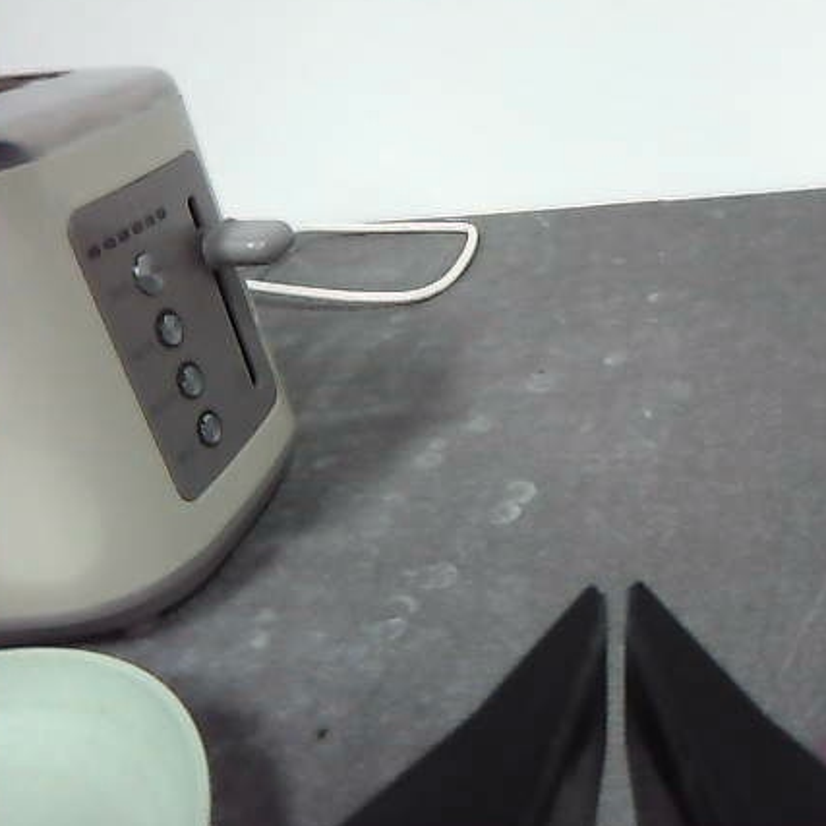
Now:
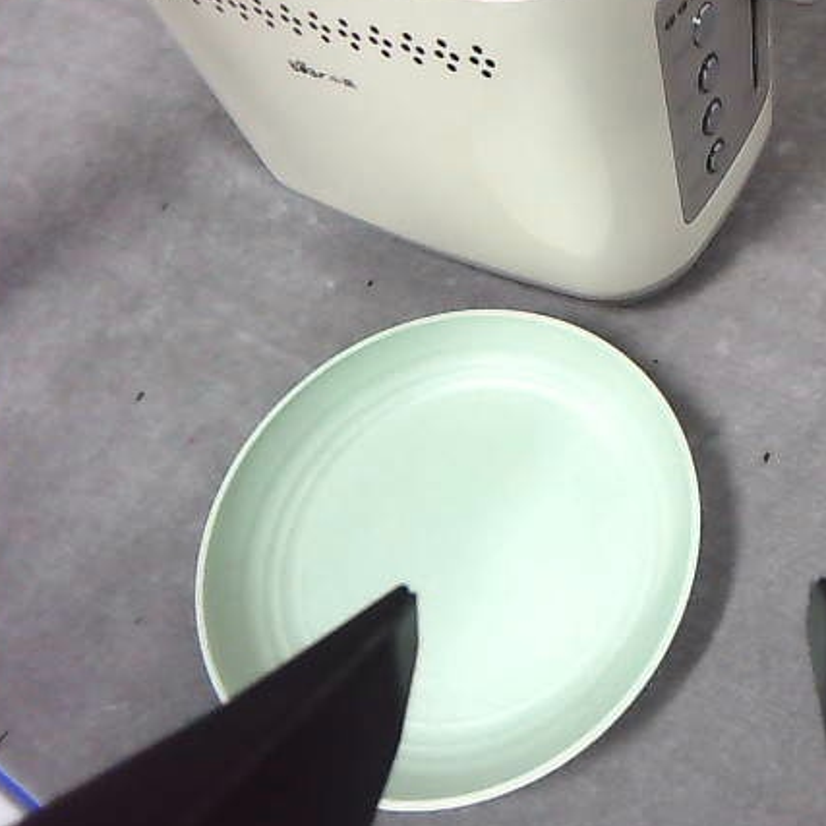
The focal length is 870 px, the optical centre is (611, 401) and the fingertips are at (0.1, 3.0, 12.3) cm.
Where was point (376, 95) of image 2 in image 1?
out of view
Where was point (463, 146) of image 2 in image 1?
out of view
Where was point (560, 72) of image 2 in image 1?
out of view
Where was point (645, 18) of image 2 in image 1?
[54, 230]
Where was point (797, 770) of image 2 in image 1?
out of view
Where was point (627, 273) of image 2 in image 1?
[123, 575]
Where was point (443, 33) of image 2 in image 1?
out of view
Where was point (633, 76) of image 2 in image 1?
[60, 301]
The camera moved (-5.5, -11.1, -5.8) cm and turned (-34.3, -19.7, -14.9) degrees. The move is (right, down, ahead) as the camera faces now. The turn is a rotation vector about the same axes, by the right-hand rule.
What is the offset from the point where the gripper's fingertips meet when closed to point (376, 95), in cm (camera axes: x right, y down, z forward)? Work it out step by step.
Same point in image 1: out of view, so can't triangulate
Depth ≈ 32.5 cm
Right of the camera = (x - centre x) · depth / focal length = (376 - 611) · 32.5 / 870 = -8.8 cm
Down from the camera = (y - centre y) · depth / focal length = (95 - 401) · 32.5 / 870 = -11.4 cm
From the fingertips = (right, down, depth) - fingertips = (-8.8, -11.4, 32.5) - (0.1, 3.0, 12.3) = (-8.9, -14.4, 20.2) cm
Between the fingers? no
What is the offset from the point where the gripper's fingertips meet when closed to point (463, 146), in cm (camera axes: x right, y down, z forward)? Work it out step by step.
Same point in image 1: out of view, so can't triangulate
Depth ≈ 32.5 cm
Right of the camera = (x - centre x) · depth / focal length = (463 - 611) · 32.5 / 870 = -5.5 cm
Down from the camera = (y - centre y) · depth / focal length = (146 - 401) · 32.5 / 870 = -9.5 cm
From the fingertips = (right, down, depth) - fingertips = (-5.5, -9.5, 32.5) - (0.1, 3.0, 12.3) = (-5.6, -12.5, 20.2) cm
Between the fingers? no
